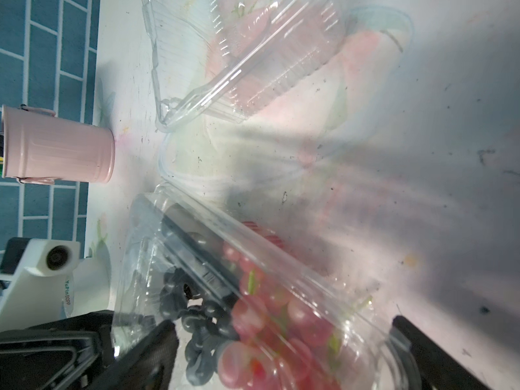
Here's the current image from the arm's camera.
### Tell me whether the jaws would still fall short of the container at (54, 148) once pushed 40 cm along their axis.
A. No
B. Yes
A.

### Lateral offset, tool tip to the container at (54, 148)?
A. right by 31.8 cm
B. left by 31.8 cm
B.

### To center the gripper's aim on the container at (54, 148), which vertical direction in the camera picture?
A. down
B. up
B.

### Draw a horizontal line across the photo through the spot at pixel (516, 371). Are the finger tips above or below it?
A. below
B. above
B.

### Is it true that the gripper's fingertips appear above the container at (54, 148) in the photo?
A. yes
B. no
B.

